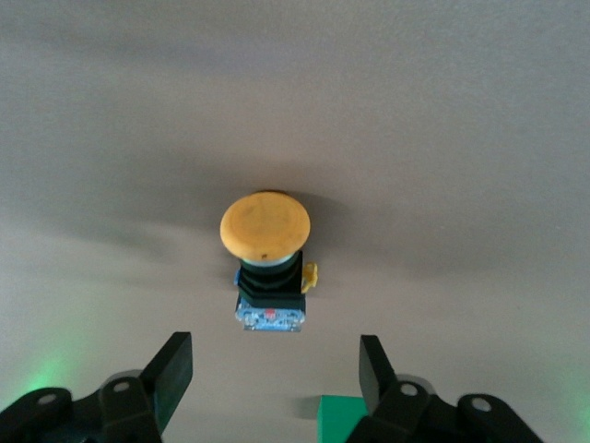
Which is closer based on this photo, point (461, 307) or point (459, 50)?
point (459, 50)

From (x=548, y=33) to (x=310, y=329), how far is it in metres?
0.20

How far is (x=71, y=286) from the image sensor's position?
0.735 ft

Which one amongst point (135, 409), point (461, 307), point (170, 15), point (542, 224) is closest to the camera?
point (135, 409)

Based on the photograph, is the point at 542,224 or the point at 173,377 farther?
the point at 542,224

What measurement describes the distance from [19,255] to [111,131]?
11.5cm

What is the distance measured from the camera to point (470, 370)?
11.16 inches

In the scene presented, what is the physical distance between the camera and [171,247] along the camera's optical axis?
195 mm

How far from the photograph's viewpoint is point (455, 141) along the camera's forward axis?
0.14 m

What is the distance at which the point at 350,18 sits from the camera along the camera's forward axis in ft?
0.38

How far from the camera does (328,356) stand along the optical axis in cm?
27.5

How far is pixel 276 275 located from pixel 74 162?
0.341 feet

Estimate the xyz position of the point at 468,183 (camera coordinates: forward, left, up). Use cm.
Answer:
(15.9, -7.6, 1.9)

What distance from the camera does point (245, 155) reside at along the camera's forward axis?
0.503 feet

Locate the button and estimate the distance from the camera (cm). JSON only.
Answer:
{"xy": [265, 254], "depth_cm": 14.3}

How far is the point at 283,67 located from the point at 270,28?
14 millimetres

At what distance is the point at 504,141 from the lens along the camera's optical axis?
14.4cm

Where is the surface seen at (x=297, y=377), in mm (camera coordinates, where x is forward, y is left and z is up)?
(304, 1, -130)
